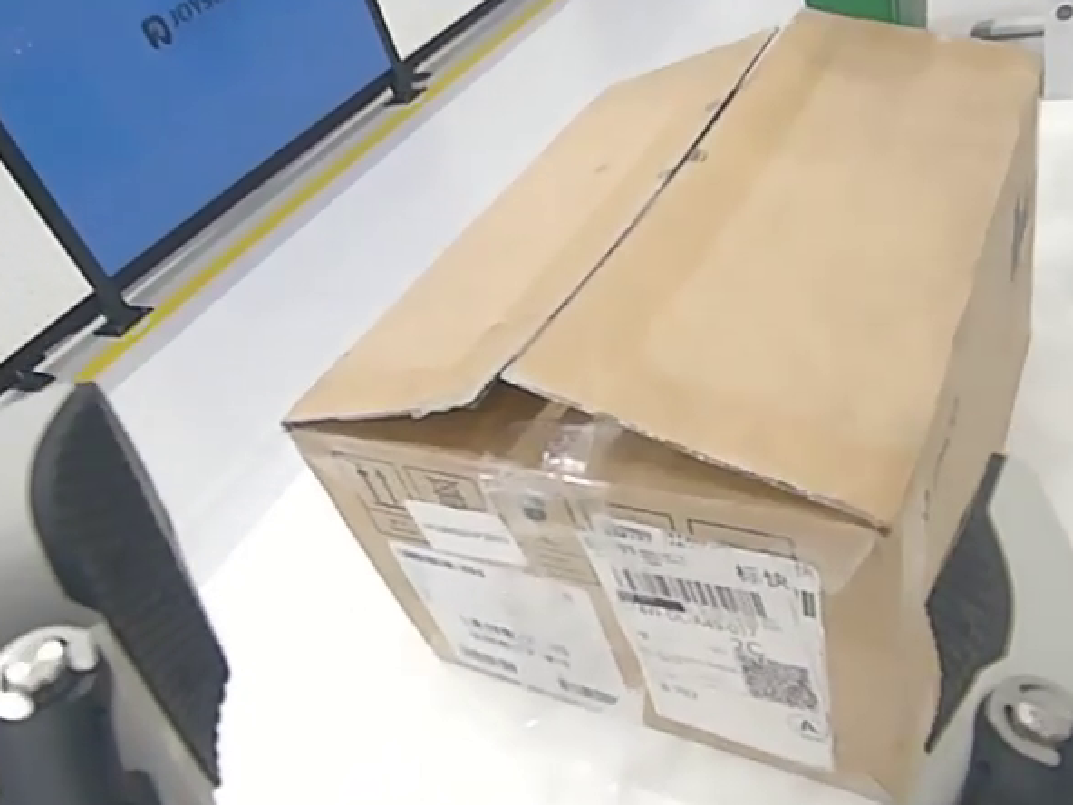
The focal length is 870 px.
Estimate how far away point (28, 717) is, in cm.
7.5
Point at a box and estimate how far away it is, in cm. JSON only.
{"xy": [729, 457], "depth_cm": 24.2}
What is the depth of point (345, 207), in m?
2.663
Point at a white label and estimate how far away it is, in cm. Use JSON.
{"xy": [722, 624], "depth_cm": 28.6}
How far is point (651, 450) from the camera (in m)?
0.274
